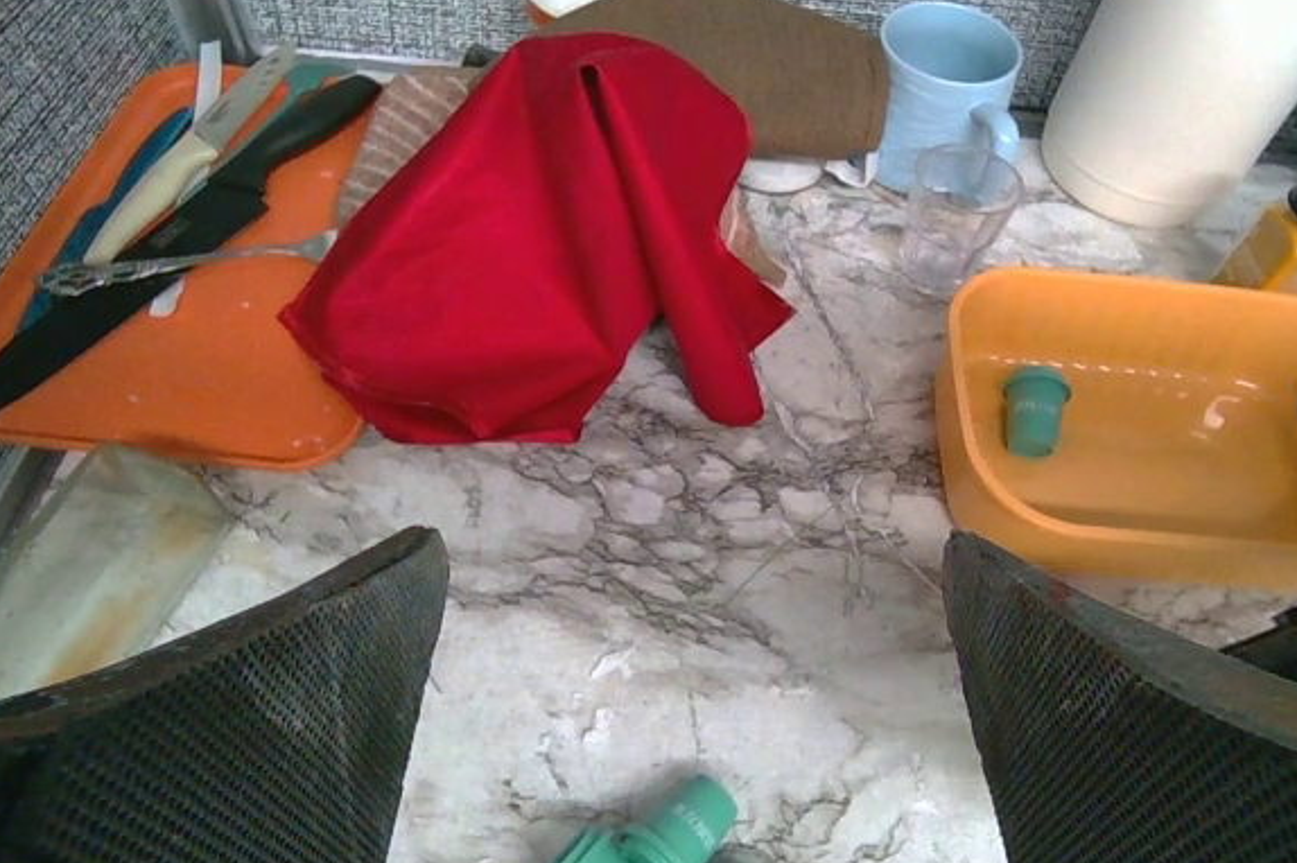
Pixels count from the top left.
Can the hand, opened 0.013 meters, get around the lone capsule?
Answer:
No
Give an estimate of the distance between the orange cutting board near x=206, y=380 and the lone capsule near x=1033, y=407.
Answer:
Looks like 0.437 meters.
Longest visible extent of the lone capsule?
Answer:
I make the lone capsule about 0.050 meters.
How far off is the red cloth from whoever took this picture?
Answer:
Somewhere near 0.454 meters.
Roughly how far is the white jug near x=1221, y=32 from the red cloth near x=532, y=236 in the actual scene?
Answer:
roughly 0.400 meters
